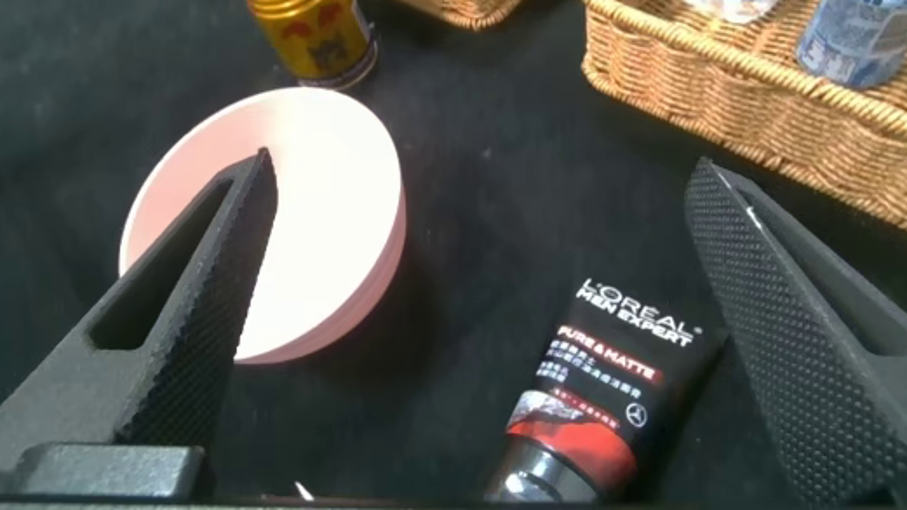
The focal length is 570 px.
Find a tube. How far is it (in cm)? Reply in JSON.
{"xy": [629, 355], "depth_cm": 25.0}
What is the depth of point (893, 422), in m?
0.070
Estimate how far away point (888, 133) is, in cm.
23.1
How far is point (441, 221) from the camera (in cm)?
33.3
